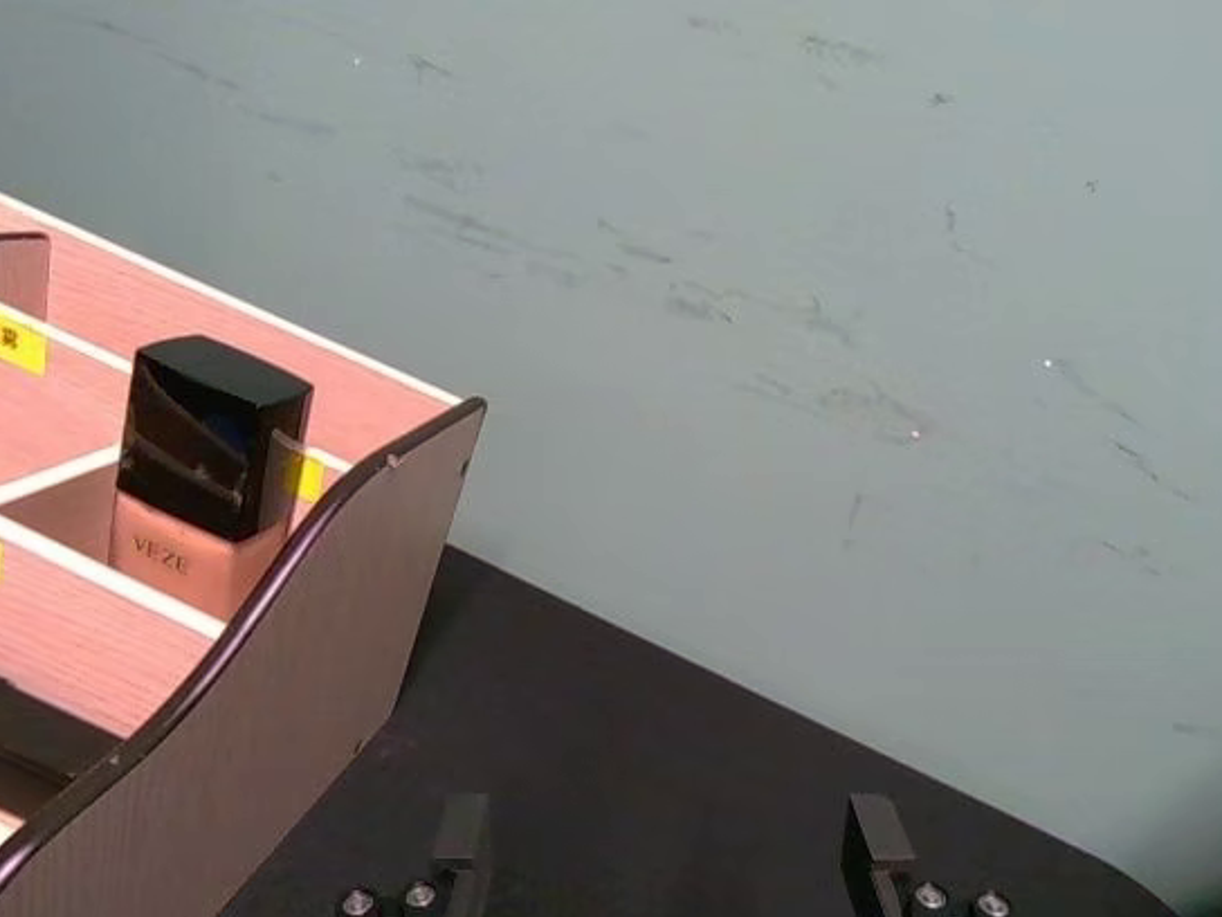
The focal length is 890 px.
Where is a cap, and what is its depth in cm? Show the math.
Pixel: (216, 416)
Endpoints: (199, 526), (227, 346)
Size in pixels = sqrt((227 - 199)^2 + (526 - 346)^2) = 182 px
Real size: about 4.8 cm
Depth = focal length * real size / size in pixels = 890 * 4.8 / 182 = 23.5 cm
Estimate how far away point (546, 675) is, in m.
0.41
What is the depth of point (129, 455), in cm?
22.5
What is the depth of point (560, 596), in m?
0.50
